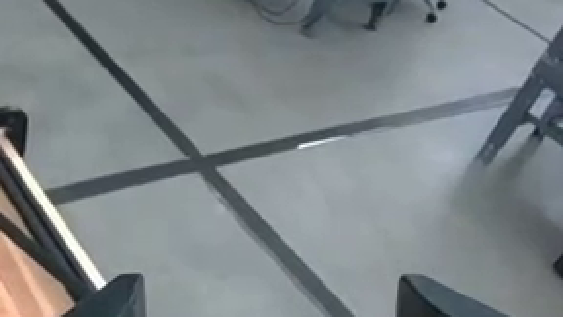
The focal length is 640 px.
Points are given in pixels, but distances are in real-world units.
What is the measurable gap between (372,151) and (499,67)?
5.765 ft

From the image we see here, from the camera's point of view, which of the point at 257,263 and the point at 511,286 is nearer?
the point at 257,263

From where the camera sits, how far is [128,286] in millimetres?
96

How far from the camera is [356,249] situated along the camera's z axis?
2.290 metres

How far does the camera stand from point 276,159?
2563mm

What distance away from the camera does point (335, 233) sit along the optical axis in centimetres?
231.5

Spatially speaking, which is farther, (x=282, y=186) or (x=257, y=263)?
(x=282, y=186)

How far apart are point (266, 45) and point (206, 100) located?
2.467 feet

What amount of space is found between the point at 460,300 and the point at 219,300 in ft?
5.999

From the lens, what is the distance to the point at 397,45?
12.949 feet

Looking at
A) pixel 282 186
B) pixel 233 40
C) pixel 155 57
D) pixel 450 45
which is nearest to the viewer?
pixel 282 186

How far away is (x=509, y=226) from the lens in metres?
2.776

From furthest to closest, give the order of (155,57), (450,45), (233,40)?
(450,45)
(233,40)
(155,57)

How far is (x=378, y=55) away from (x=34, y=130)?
2153mm

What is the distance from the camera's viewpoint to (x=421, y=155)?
2.993 metres

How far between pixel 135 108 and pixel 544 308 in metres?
1.719

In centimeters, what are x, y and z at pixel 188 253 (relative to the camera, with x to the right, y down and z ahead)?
(-29.5, 29.9, 198.1)

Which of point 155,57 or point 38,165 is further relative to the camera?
point 155,57

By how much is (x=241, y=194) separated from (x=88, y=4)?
1404 millimetres

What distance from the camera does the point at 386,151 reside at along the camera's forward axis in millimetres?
2907

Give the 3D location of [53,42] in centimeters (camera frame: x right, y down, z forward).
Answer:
(-98.4, -50.1, 269.8)

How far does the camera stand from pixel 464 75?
3.918 meters

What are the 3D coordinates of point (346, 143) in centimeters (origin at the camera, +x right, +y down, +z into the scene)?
(28.1, -6.2, 284.9)
